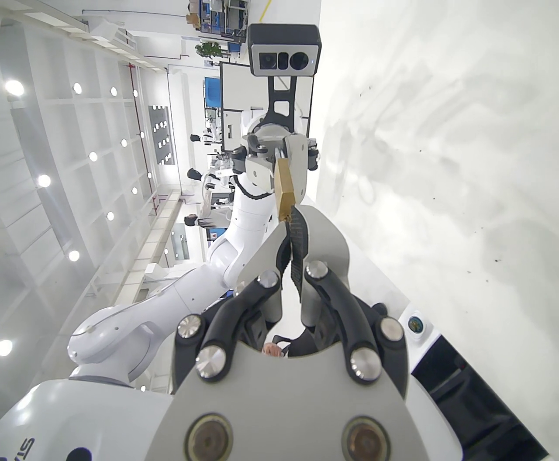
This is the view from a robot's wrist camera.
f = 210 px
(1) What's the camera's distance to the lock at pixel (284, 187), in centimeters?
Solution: 13.4 centimeters
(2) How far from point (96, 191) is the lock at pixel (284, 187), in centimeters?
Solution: 506.7 centimeters
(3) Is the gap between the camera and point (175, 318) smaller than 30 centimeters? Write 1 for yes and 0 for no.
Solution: 0
